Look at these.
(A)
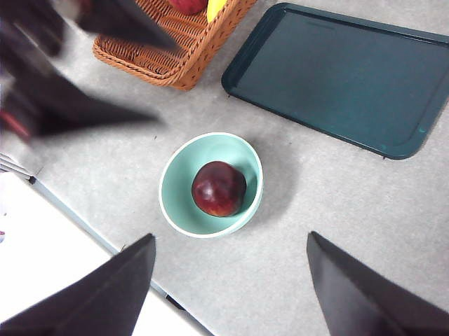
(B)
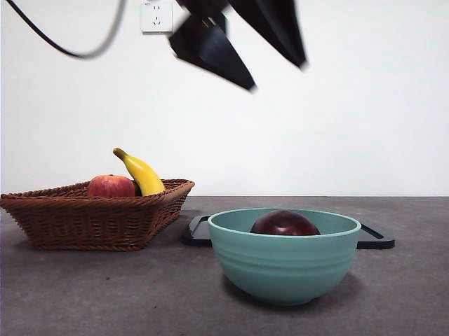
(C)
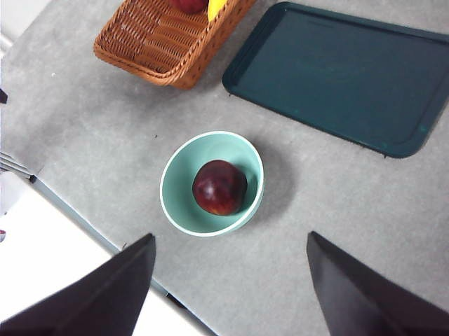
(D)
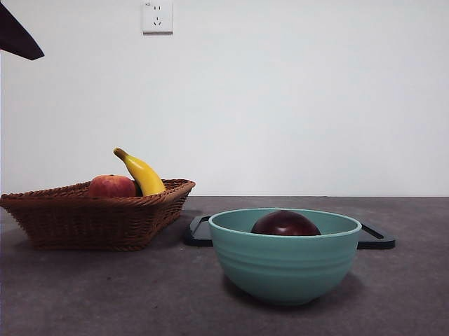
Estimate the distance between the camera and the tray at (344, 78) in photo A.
It's about 39.0 cm away.

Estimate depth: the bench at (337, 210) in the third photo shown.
Depth: 33.6 cm.

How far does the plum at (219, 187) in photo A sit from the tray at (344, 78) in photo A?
20.9 cm

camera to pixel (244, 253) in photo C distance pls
35.3 cm.

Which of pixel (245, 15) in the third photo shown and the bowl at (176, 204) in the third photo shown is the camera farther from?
Pixel (245, 15) in the third photo shown.

